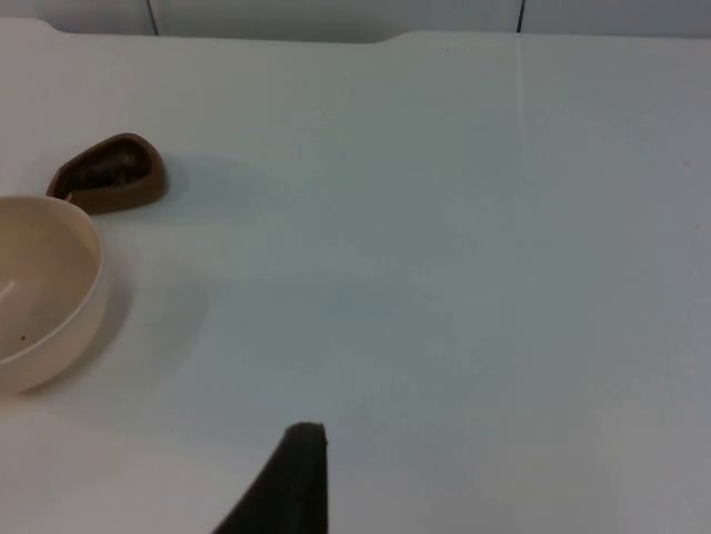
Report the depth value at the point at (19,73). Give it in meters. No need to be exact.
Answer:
approximately 0.70 meters
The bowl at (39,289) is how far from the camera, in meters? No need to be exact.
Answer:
approximately 0.50 meters
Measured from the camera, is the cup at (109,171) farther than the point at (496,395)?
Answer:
yes
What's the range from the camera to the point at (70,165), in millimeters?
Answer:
approximately 562 millimeters
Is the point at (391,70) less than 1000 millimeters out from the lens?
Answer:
yes
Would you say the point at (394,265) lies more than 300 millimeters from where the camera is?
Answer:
yes
